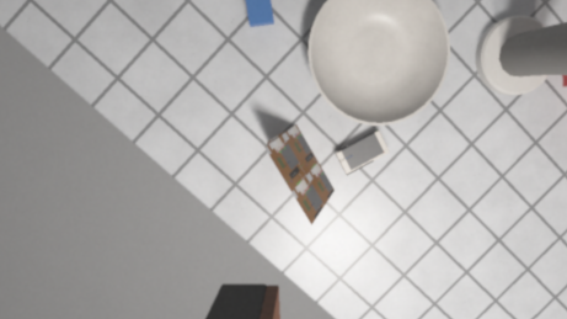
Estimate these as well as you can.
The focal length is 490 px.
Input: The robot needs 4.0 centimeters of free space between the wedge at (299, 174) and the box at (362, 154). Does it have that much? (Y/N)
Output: N
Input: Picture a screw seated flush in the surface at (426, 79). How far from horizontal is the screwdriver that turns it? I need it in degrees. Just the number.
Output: 39
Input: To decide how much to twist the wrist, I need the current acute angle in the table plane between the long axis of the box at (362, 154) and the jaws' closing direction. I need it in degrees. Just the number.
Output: 28
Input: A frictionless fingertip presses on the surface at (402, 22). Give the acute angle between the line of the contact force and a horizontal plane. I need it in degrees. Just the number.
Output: 56
